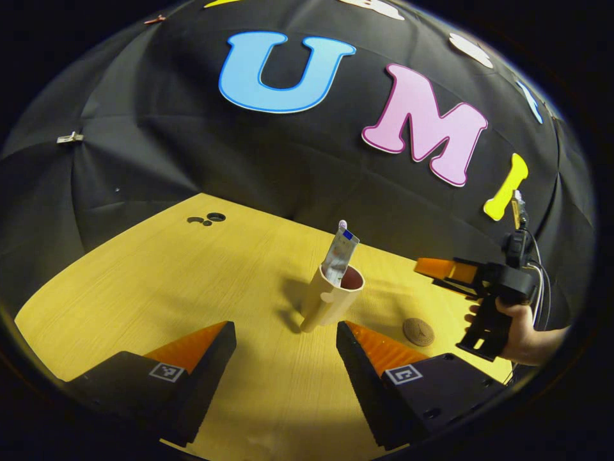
1. does the cup at x=332, y=295 sit further than 10 cm away from the lens
Yes.
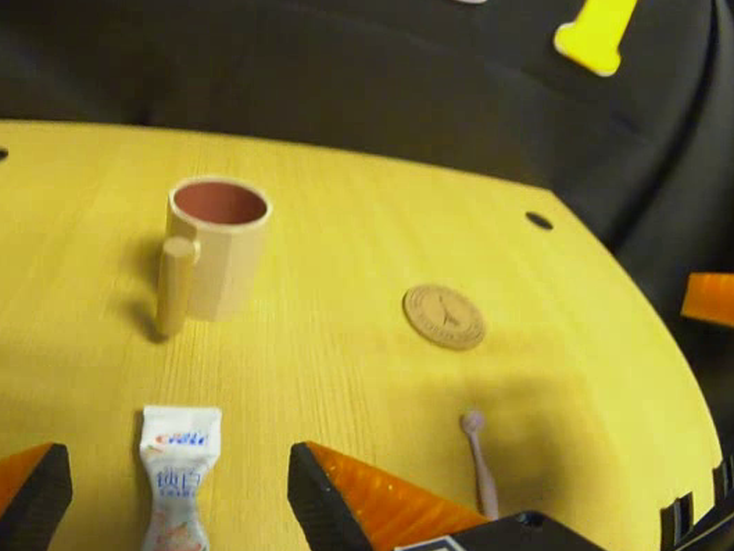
2. does the cup at x=215, y=247 sit further than 43 cm away from the lens
No.
